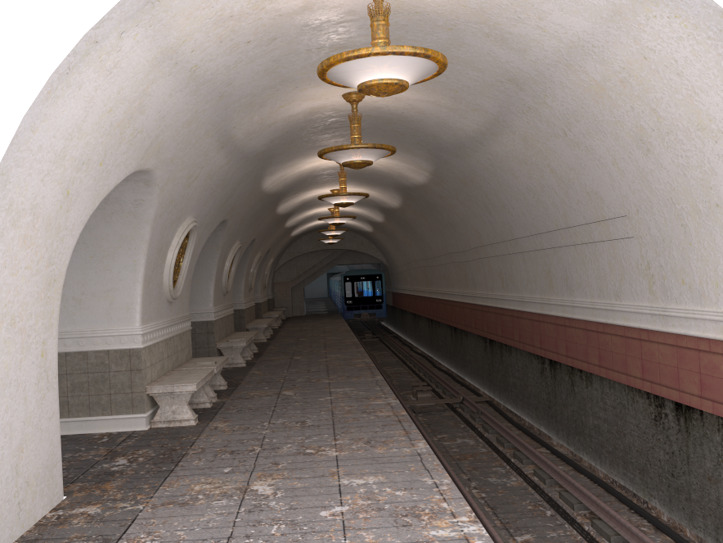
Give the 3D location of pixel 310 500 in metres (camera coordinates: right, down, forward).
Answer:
(-0.39, 1.74, 5.48)

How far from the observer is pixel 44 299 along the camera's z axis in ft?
18.1

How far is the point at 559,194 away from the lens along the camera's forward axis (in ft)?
30.1

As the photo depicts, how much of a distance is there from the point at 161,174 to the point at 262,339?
13.4 meters

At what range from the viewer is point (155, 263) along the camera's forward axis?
9.08 metres

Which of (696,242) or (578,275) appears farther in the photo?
(578,275)

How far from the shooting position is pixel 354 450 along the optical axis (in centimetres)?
701

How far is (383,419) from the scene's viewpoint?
8.48 m

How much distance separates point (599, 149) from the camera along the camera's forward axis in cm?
741

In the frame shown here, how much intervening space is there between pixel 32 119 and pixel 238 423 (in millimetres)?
5086

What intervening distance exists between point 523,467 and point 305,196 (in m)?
10.7

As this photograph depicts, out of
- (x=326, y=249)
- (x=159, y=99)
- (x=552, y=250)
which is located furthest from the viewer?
(x=326, y=249)

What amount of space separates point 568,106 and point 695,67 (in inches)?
80.3

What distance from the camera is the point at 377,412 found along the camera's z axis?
353 inches

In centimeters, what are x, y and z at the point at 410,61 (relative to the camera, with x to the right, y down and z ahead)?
(36, -153, 529)

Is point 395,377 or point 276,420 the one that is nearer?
point 276,420

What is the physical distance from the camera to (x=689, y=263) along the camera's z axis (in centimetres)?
668

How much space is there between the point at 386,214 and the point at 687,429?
15.5m

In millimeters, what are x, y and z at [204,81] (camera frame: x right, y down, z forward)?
(-1425, -1717, 6553)

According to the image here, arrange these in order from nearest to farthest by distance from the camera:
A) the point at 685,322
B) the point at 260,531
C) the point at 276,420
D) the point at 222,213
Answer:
the point at 260,531
the point at 685,322
the point at 276,420
the point at 222,213

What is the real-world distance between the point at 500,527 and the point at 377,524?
11.7 feet

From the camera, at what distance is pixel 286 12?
603cm

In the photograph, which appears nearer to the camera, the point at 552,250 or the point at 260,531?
the point at 260,531
